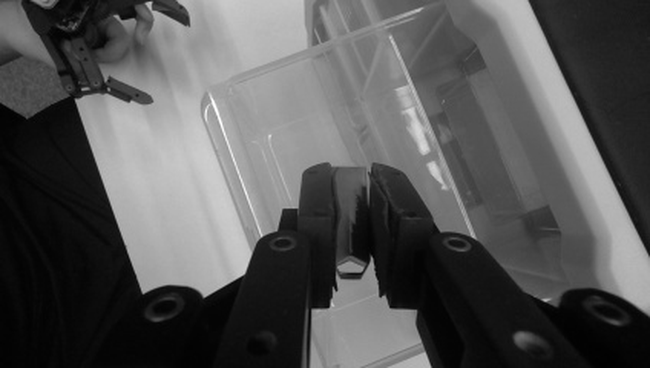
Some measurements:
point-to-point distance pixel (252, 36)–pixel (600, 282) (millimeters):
431
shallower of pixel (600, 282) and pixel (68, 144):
pixel (600, 282)
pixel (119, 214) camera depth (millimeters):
398
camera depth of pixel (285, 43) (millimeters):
429
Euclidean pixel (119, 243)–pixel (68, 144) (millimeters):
157
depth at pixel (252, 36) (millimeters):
428
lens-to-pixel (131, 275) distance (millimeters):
473
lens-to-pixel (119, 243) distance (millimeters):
468
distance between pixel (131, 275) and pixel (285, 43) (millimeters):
388
